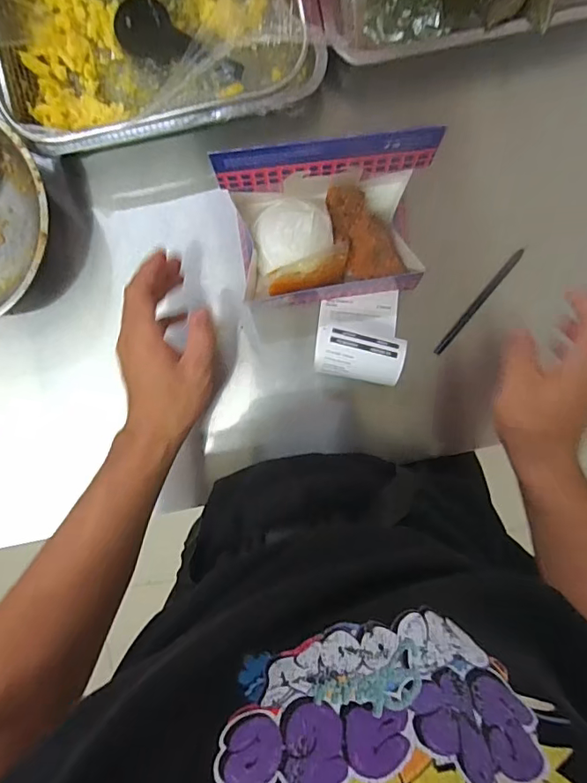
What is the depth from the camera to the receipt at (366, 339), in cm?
50.9
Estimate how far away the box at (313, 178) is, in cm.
45.2
